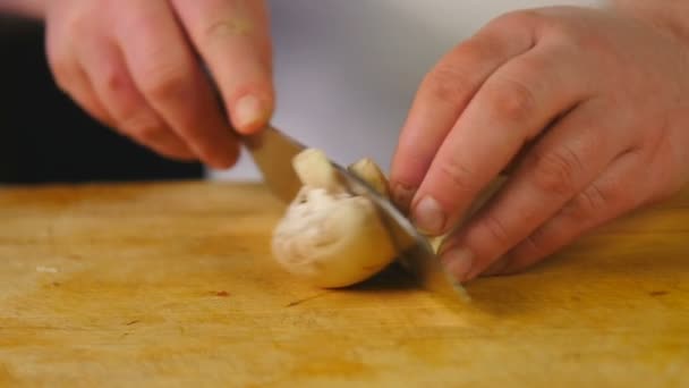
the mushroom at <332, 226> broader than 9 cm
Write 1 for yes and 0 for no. 0
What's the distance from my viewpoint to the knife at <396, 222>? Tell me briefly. Measured from the camera, the knife at <396, 222> is 42.9 cm away.
